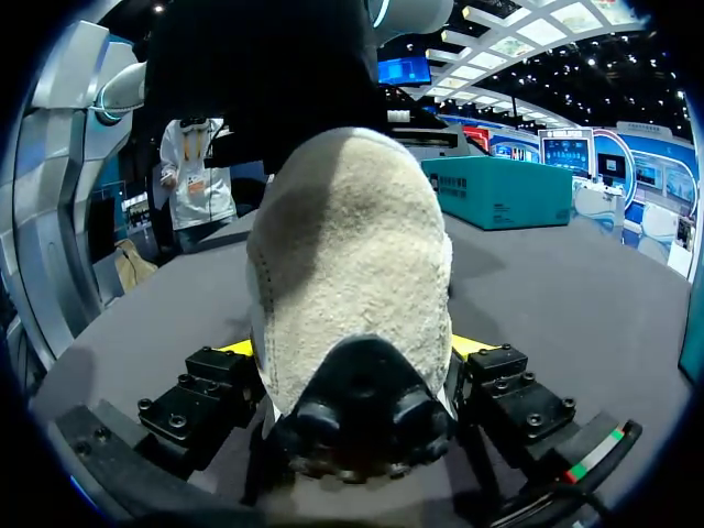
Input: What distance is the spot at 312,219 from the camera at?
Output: About 7.1 centimetres.
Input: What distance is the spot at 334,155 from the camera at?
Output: About 7.2 centimetres.
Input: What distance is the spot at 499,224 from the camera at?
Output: About 38.7 centimetres.
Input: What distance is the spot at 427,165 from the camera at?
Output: About 63.5 centimetres.
